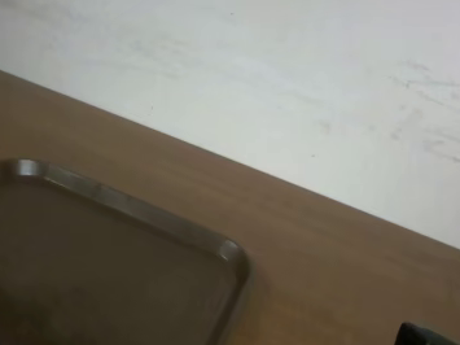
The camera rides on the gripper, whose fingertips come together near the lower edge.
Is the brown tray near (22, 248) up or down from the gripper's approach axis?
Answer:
down
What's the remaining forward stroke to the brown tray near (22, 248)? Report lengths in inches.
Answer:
approx. 10in
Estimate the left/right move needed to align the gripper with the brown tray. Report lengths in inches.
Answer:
6in left
